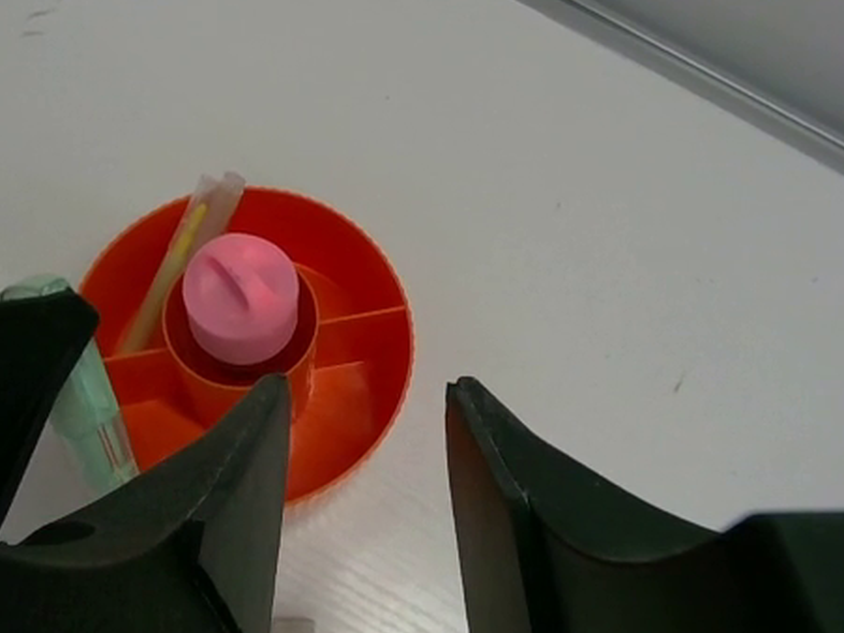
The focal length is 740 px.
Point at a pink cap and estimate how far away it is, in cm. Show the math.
Position in the image: (240, 279)
Endpoints: (240, 235), (240, 364)
Span in the image = 364 - 235 = 129 px
Physical span ≈ 4.7 cm
Distance = focal length × physical span / span in the image = 740 × 4.7 / 129 = 27.0 cm
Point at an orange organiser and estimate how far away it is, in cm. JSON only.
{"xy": [349, 354], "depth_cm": 35.6}
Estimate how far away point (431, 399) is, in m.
0.412
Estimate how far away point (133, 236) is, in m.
0.333
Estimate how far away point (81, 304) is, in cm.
20.8
